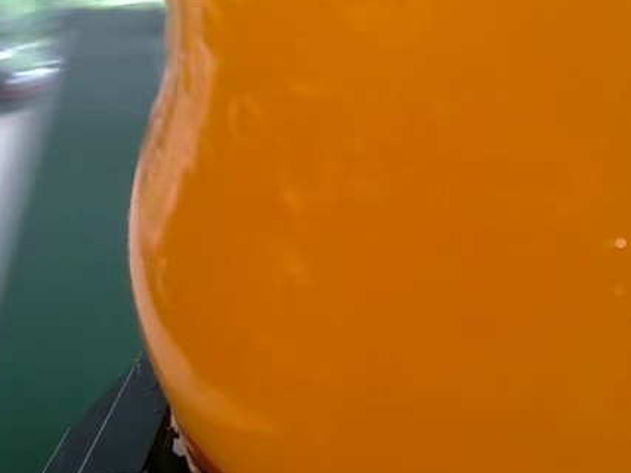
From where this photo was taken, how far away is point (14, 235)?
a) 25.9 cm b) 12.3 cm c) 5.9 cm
a
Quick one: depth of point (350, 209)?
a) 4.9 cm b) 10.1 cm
a
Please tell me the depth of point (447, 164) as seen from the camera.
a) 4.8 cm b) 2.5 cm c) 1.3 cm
a
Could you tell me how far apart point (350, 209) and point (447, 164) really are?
0.9 cm.
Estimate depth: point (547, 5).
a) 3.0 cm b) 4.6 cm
b
